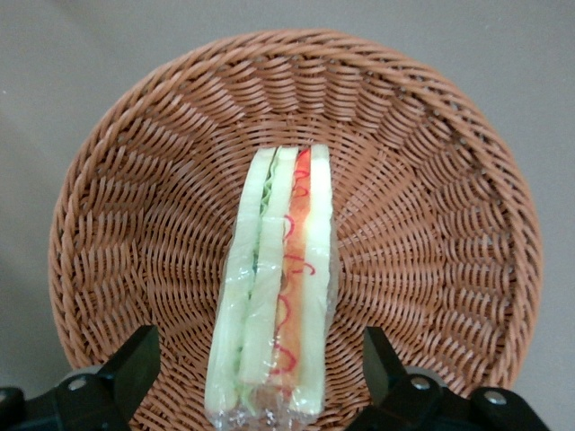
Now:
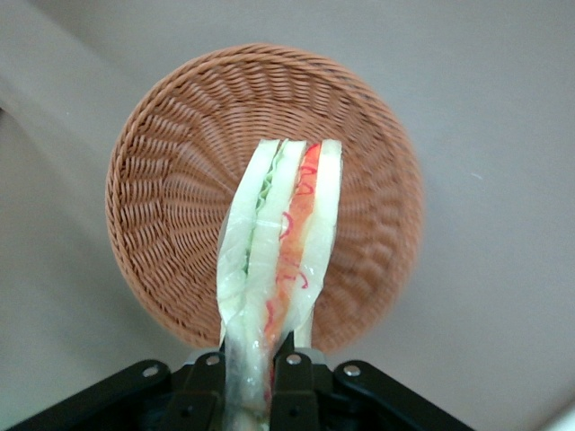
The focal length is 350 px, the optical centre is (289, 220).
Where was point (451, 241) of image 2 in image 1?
[537, 337]
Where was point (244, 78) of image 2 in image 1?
[294, 80]
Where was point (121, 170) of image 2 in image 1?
[82, 197]
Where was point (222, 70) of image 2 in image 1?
[264, 63]
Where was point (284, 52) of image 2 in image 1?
[368, 50]
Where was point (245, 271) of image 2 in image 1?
moved
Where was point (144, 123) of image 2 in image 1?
[127, 128]
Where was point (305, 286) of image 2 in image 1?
moved
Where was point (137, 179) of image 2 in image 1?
[105, 210]
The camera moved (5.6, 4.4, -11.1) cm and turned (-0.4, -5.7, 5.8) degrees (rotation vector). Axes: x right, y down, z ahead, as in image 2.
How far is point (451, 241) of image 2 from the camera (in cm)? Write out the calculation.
Same point in image 1: (537, 337)
Lens distortion: small
Corrected for the turn = (537, 337) rotated by (0.4, 5.7, -5.8) degrees = (605, 314)
Shift in x = 605 - 451 = 154 px
Pixels from centre = 605 - 289 = 316 px
Depth = (focal length × move right - pixels from centre × move ahead) / shift = (350 × 5.6 - 316 × (-11.1)) / 154 = (1960 - (-3507.6)) / 154 = 5467.6 / 154 = 35.5 cm
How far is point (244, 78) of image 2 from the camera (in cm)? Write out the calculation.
Same point in image 1: (294, 80)
Lens distortion: small
Corrected for the turn = (294, 80) rotated by (0.4, 5.7, -5.8) degrees = (315, 75)
Shift in x = 315 - 244 = 71 px
Pixels from centre = 315 - 289 = 26 px
Depth = (focal length × move right - pixels from centre × move ahead) / shift = (350 × 5.6 - 26 × (-11.1)) / 71 = (1960 - (-288.6)) / 71 = 2248.6 / 71 = 31.7 cm
